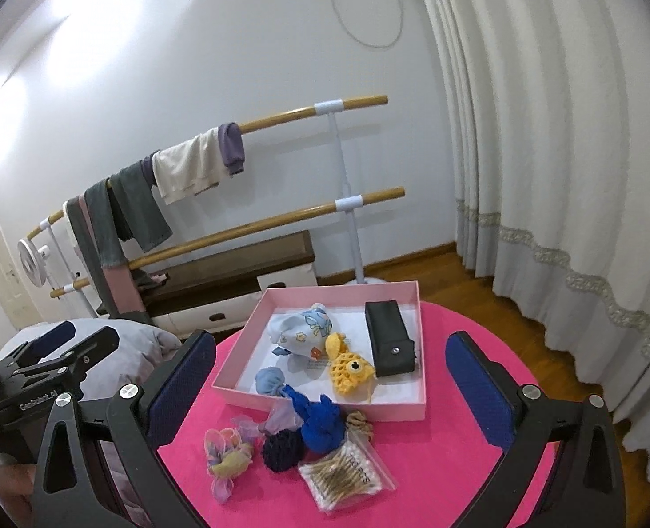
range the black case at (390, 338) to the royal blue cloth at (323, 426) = 18 cm
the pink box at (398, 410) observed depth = 29 cm
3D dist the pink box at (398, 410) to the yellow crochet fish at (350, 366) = 9 cm
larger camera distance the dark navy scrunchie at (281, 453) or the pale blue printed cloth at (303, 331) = the pale blue printed cloth
